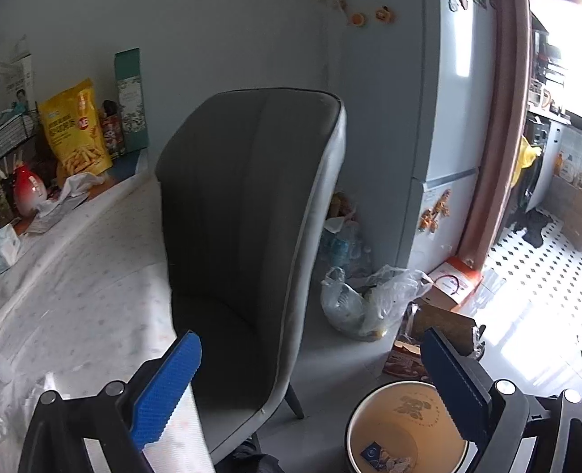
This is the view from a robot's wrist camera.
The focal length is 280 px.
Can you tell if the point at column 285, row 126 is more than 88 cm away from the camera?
No.
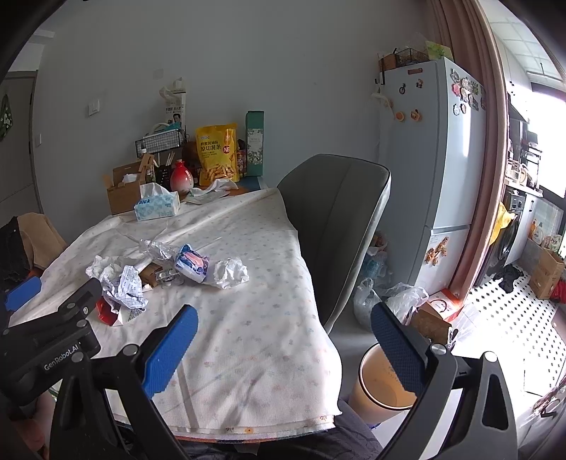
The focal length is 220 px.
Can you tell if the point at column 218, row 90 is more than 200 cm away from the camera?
No.
